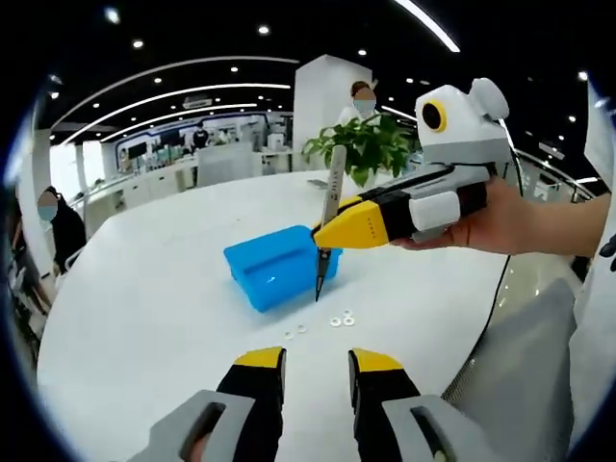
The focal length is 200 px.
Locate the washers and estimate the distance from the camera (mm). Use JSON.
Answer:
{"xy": [337, 321], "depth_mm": 269}

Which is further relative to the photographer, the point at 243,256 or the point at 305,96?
the point at 305,96

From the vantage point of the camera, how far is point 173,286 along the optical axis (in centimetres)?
30.0

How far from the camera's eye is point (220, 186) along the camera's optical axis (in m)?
0.898

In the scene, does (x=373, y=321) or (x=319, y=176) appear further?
(x=319, y=176)

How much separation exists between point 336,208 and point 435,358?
23.4 cm

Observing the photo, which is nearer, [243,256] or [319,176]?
[243,256]

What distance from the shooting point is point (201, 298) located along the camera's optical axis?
28.5cm

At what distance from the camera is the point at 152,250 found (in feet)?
1.282

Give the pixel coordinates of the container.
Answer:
(273, 274)

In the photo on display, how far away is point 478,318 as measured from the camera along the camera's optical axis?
10.15 inches

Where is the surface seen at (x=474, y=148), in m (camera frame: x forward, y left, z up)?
(0.096, -0.105, 0.069)

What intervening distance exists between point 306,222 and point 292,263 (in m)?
0.192

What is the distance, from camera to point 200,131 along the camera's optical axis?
380.0cm

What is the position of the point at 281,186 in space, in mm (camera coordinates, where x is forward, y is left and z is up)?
(867, 169, 283)

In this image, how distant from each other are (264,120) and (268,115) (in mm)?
189

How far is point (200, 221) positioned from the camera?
0.533m

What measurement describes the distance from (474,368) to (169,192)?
9.363ft

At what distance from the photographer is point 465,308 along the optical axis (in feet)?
0.924
